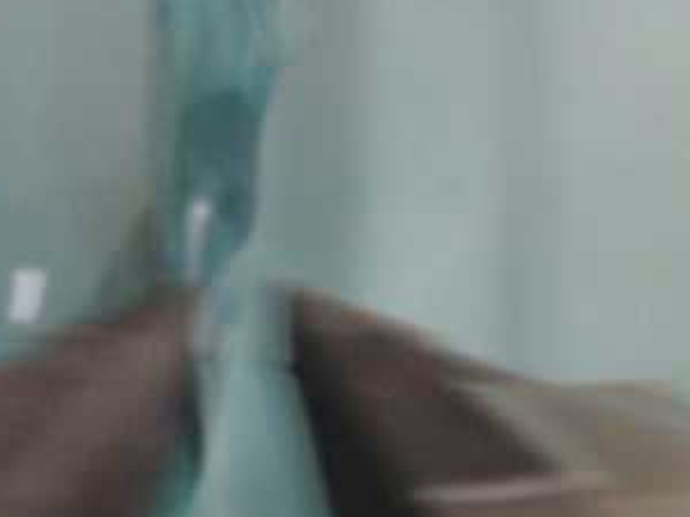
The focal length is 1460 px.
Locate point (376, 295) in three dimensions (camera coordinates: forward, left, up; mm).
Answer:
(438, -9, -11)

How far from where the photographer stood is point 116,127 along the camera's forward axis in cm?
46.0

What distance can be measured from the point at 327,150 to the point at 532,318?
0.086 m

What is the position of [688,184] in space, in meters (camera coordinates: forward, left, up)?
(0.489, -0.113, 0.024)

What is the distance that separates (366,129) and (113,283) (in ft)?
0.347

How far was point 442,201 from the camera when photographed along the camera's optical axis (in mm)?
466

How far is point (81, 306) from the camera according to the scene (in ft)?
1.361

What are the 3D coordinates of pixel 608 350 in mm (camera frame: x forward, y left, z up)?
(439, -78, -27)

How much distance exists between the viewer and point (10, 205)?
0.433 metres

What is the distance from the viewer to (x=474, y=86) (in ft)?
1.643

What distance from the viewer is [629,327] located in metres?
0.447

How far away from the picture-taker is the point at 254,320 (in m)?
0.424

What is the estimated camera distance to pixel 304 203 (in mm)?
455

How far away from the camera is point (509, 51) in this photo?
1.689 ft

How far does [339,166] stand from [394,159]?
0.019m

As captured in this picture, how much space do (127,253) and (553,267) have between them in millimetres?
131

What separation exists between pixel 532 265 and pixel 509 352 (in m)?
0.035

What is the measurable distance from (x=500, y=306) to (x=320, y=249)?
57 mm
